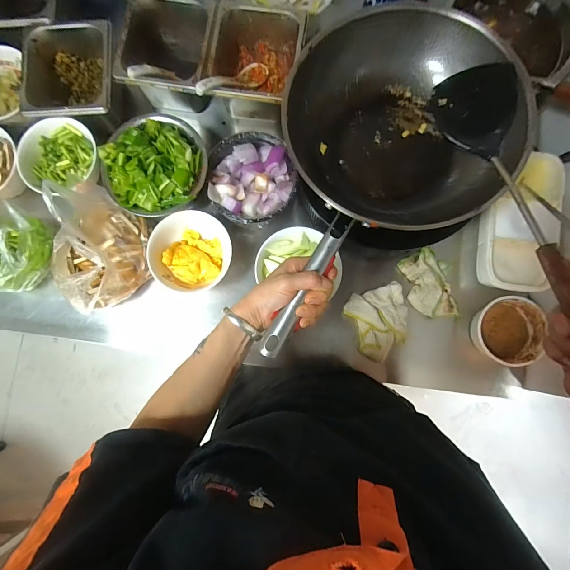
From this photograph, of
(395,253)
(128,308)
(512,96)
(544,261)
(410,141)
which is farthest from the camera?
(128,308)

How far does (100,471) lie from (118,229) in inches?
16.53

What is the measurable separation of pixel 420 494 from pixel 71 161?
2.328 feet

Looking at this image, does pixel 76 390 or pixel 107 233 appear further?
pixel 76 390

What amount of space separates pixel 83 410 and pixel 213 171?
54.21 inches

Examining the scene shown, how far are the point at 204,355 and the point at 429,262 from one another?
1.455 ft

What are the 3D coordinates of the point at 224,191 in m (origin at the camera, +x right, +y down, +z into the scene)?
(-0.110, -0.166, 0.581)

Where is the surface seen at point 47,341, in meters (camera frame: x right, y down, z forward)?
(-1.070, 0.258, 1.358)

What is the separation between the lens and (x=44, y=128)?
1.907 feet

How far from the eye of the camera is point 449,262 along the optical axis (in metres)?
0.68

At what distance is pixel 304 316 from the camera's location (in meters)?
0.38

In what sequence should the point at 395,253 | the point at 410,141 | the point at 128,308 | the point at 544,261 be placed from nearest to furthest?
1. the point at 544,261
2. the point at 410,141
3. the point at 395,253
4. the point at 128,308

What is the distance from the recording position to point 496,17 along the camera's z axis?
0.62m

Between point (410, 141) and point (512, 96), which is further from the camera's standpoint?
point (410, 141)

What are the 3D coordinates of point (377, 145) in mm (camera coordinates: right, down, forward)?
(149, -225, 542)

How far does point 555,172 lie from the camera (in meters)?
0.57

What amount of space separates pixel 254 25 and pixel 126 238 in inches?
17.80

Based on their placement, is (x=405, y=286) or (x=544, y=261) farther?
(x=405, y=286)

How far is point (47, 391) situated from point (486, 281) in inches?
66.56

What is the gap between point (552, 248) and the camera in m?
0.34

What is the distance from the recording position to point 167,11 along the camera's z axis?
0.60 metres

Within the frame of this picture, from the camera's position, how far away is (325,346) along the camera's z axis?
574mm

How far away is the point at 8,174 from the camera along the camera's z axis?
559 mm
